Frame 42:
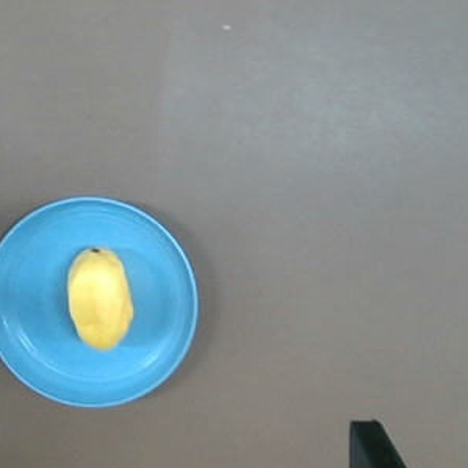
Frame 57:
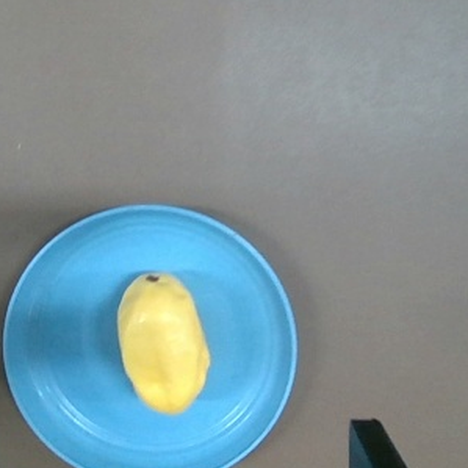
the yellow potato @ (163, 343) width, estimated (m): 0.051
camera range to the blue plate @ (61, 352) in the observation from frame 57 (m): 0.423
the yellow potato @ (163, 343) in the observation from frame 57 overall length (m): 0.086
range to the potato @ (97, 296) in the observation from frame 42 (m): 0.516
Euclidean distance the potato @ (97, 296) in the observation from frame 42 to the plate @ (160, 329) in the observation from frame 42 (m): 0.086
